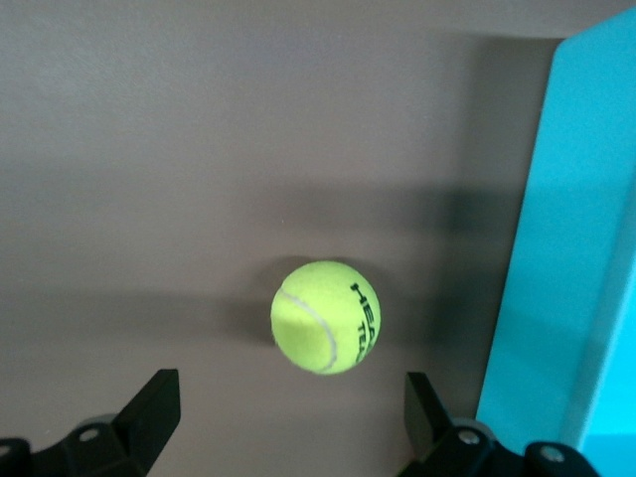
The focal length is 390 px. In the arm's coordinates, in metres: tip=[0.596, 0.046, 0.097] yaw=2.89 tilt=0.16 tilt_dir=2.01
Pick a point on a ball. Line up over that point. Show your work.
Ball: pixel (325, 307)
Spot straight below the gripper: (291, 338)
Error right in the picture ~ 0.017 m
Error up in the picture ~ 0.018 m
Picture right, in the arm's axes = (cos(yaw), sin(yaw)) = (cos(2.89), sin(2.89)) = (-0.969, 0.249)
Picture up, in the arm's axes = (-sin(yaw), cos(yaw)) = (-0.249, -0.969)
Move = error right * picture right + error up * picture up = 0.017 * (-0.969, 0.249) + 0.018 * (-0.249, -0.969) = (-0.021, -0.013) m
Goal = tip + move = (0.596, 0.046) + (-0.021, -0.013) = (0.575, 0.033) m
Length of the move = sqrt((-0.021)**2 + (-0.013)**2) = 0.025 m
Lined up already (within 0.02 m)? 0.025 >= 0.02, so no
